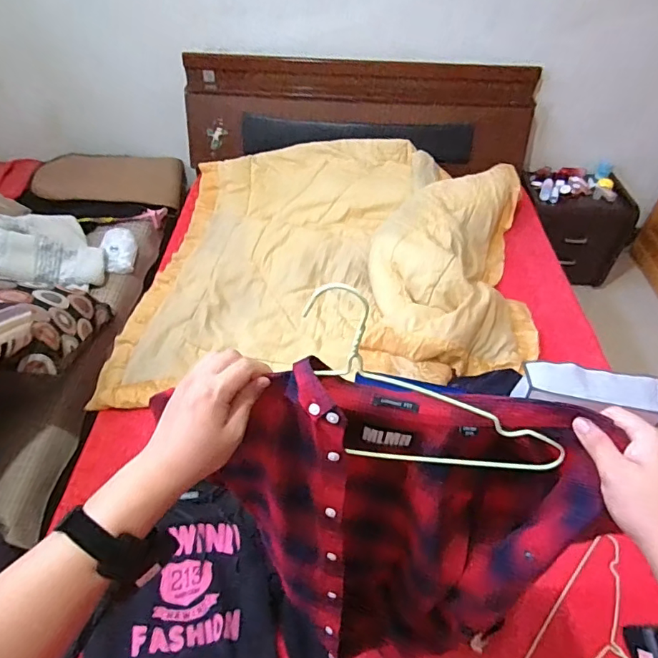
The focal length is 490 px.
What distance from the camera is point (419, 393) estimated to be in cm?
51.2

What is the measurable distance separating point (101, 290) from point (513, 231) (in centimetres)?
165.7

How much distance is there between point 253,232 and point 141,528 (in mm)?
1459

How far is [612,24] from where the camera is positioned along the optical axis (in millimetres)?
2135

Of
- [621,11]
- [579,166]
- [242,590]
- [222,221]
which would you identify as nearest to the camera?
[242,590]

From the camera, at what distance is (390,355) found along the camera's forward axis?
1462 millimetres

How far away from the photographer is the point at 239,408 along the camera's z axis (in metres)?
0.47

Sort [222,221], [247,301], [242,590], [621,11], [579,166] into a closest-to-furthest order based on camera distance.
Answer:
[242,590] → [247,301] → [222,221] → [621,11] → [579,166]

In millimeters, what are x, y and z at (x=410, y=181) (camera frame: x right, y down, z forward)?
(340, -618, 2034)

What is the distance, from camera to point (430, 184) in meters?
1.97

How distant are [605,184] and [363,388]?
2417 mm

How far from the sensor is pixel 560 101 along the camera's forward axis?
237.5cm

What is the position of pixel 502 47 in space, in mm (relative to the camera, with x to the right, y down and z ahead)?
(780, -1266, 2185)

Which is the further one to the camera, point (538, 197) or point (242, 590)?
point (538, 197)

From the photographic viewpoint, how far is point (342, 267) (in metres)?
1.74

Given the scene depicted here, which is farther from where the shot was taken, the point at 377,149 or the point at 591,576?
the point at 377,149

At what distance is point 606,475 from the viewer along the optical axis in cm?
41.1

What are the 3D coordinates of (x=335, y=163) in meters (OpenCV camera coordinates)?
(0.030, -0.736, 2.159)

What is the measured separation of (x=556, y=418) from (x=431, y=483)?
0.16 metres

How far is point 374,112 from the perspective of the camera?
90.06 inches

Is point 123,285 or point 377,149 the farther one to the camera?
point 377,149

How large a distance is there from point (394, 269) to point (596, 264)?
1.23 metres

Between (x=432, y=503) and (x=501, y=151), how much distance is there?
2070 millimetres
